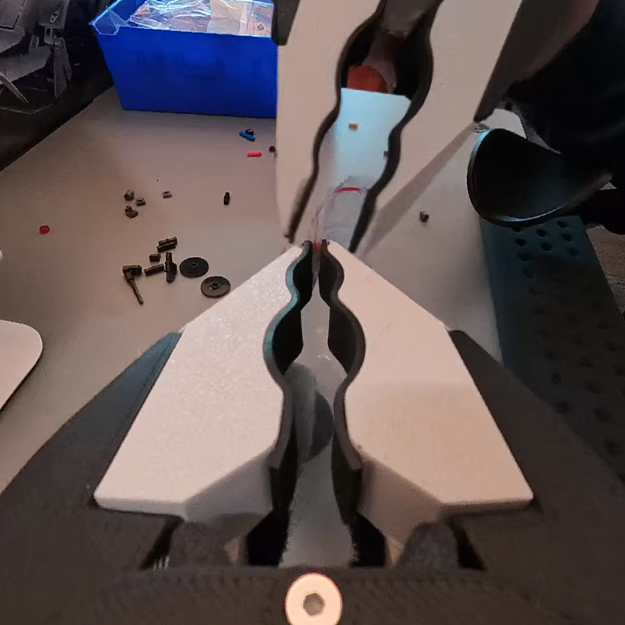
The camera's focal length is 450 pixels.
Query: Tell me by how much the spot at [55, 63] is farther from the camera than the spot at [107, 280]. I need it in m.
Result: About 0.144 metres
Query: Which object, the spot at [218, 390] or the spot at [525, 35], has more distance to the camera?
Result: The spot at [525, 35]
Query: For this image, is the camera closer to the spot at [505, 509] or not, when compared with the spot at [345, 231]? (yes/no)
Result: Yes
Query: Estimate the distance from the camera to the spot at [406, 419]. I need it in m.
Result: About 0.076 metres
